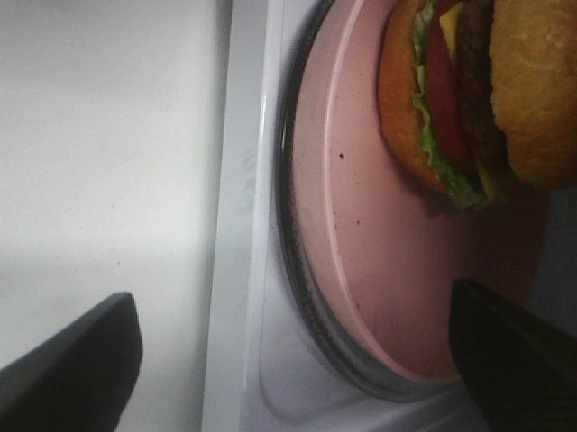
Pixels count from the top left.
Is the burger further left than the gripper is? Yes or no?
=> no
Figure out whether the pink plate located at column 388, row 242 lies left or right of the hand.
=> right
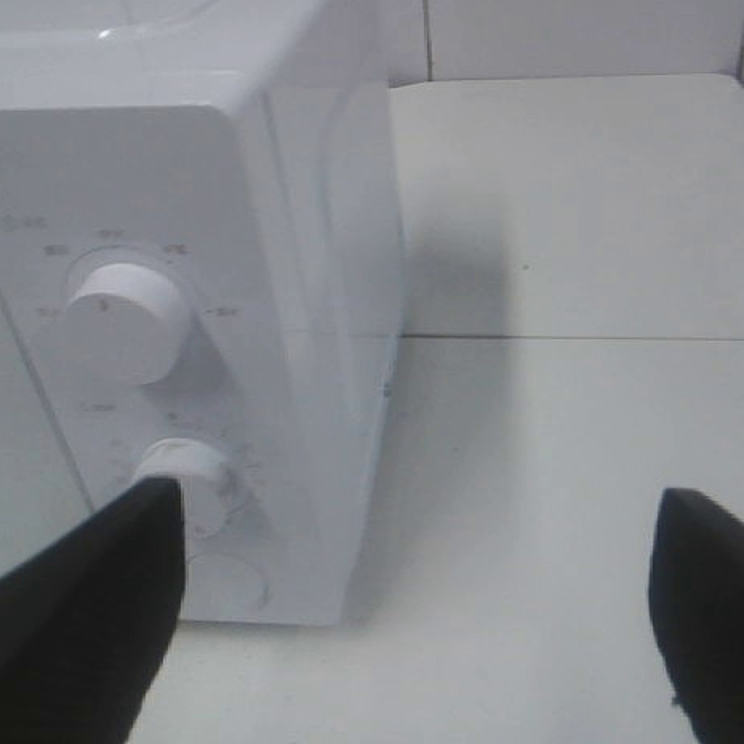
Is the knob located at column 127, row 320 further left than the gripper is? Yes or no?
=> yes
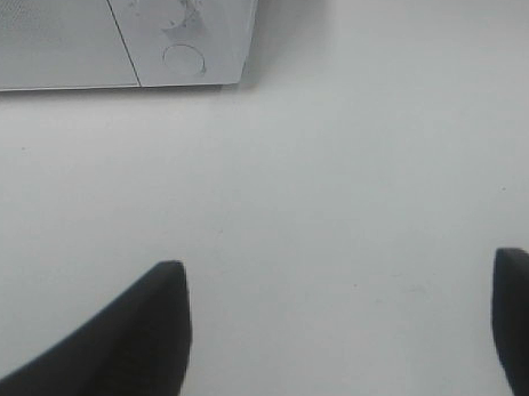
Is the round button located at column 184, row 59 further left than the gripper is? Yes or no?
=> yes
